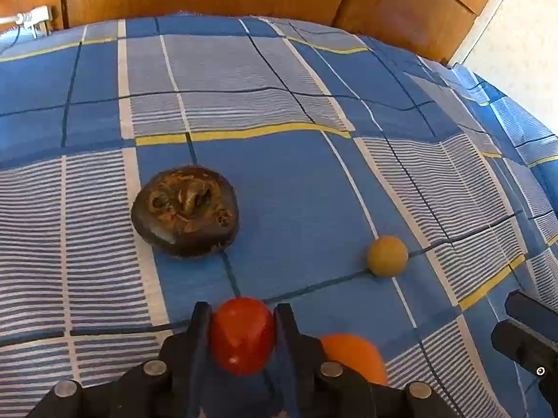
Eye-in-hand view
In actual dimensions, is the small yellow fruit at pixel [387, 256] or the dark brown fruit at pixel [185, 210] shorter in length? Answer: The small yellow fruit
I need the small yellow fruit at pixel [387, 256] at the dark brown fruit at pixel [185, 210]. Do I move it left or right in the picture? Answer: Left
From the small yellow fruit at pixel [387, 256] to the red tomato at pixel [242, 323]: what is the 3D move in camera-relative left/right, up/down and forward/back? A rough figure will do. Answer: Left 79 millimeters, down 21 millimeters and back 41 millimeters
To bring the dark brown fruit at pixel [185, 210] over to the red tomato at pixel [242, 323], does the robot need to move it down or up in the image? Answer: Down
